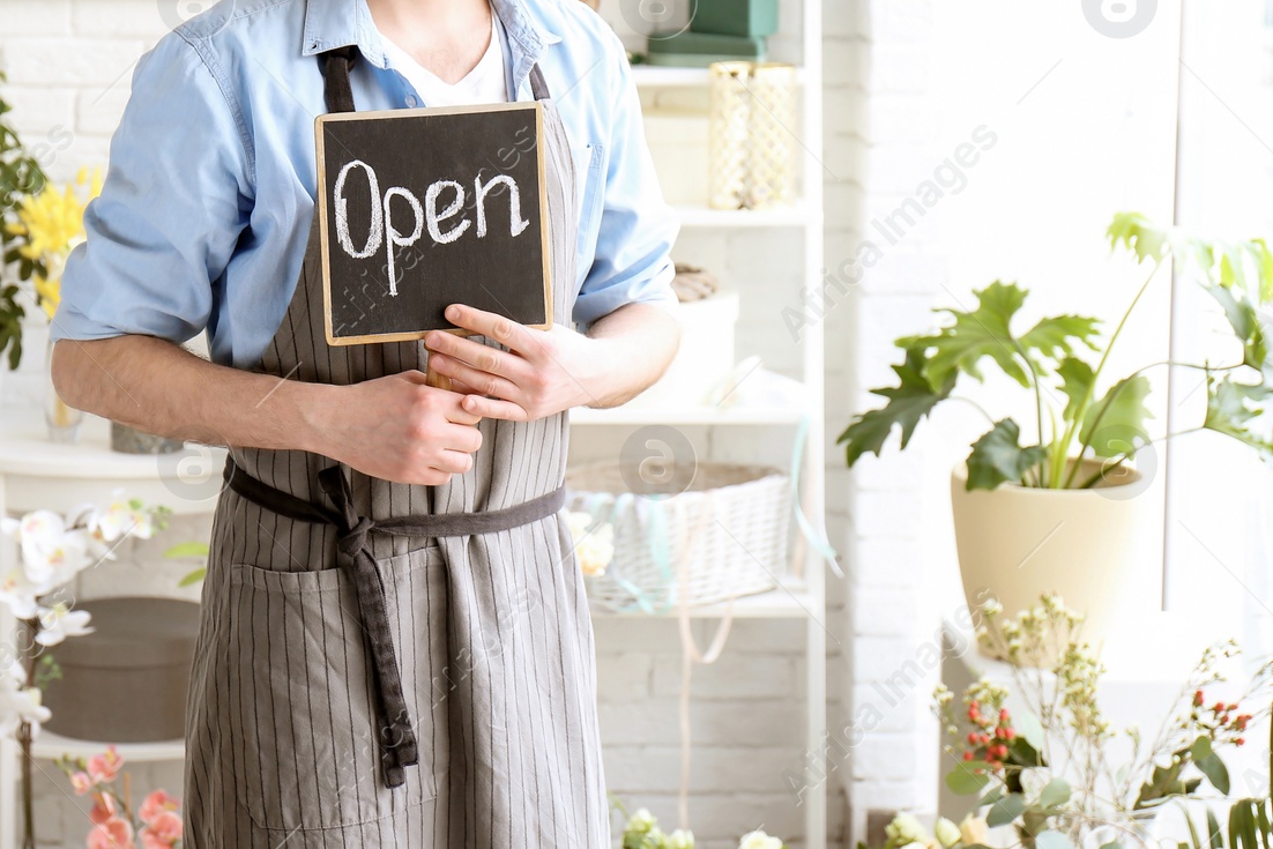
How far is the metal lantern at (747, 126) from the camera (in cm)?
283.6
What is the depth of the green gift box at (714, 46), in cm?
292.0
